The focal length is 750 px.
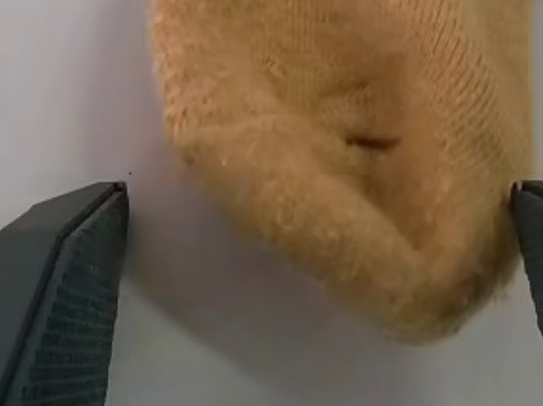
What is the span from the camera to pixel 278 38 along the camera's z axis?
0.112 meters

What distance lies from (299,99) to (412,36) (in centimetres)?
2.1

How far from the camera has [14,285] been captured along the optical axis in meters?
0.075

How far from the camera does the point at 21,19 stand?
0.344 ft

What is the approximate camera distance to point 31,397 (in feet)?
0.212

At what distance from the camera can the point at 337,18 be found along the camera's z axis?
11.6 cm

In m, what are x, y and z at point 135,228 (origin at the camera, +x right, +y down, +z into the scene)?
(-0.018, 0.003, 0.098)

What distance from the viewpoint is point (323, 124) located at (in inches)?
4.27

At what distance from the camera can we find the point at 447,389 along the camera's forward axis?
4.05 inches

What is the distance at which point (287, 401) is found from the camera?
9.7 cm

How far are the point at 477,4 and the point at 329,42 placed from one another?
30 mm

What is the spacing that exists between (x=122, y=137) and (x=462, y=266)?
0.048 meters

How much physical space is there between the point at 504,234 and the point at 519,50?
4.9 cm

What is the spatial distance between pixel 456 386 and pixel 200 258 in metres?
0.039

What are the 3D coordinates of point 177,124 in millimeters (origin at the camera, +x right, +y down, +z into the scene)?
(-12, -10, 99)

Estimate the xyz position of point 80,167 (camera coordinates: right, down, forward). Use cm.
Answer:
(-2.5, -0.5, 9.9)

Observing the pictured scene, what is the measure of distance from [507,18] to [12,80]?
91 mm

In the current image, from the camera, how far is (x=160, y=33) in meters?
0.105
